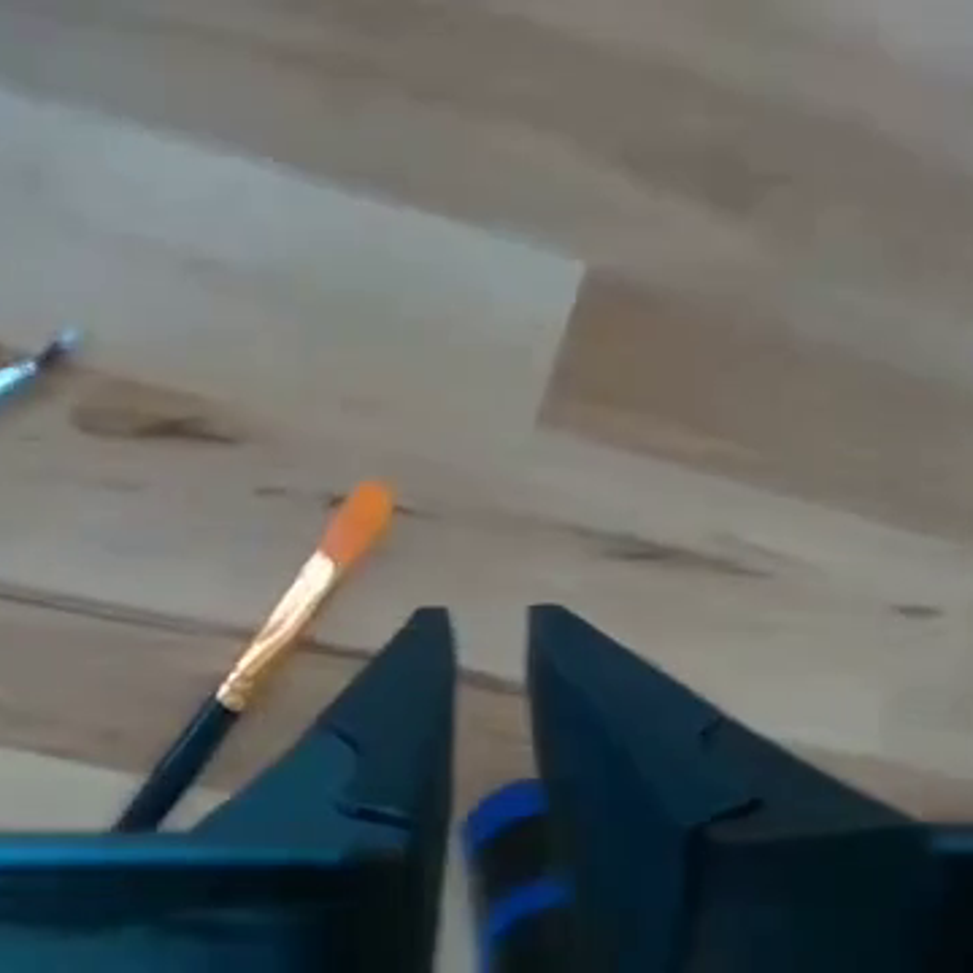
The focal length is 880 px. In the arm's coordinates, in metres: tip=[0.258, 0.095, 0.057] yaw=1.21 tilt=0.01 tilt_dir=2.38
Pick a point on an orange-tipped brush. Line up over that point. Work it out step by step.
Orange-tipped brush: at (358, 525)
Going straight down, the gripper lands at: (472, 460)
Gap right in the image ≈ -0.023 m
Gap up in the image ≈ -0.013 m
Image right, in the arm's axes = (cos(yaw), sin(yaw)) = (cos(1.21), sin(1.21)) = (0.353, 0.936)
Image up, in the arm's axes = (-sin(yaw), cos(yaw)) = (-0.936, 0.353)
Move = gap right × image right + gap up × image up = -0.023 × (0.353, 0.936) + (-0.013) × (-0.936, 0.353) = (0.004, -0.026) m
Goal = tip + move = (0.258, 0.095) + (0.004, -0.026) = (0.262, 0.069) m
Length of the move = √(0.004² + (-0.026)²) = 0.026 m
Lined up before moving (within 0.02 m)? 0.026 ≥ 0.02, so no
